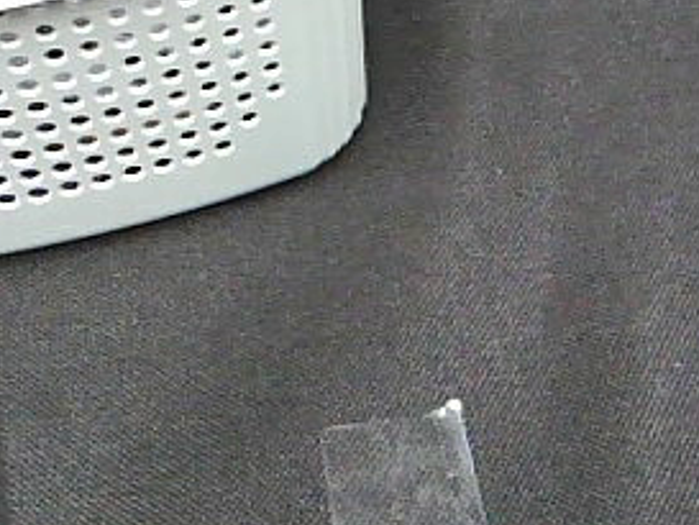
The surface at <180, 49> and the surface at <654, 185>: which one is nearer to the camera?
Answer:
The surface at <180, 49> is closer to the camera.
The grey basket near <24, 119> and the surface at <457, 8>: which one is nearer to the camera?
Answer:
The grey basket near <24, 119> is closer to the camera.
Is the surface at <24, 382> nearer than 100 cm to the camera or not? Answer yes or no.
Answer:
Yes.
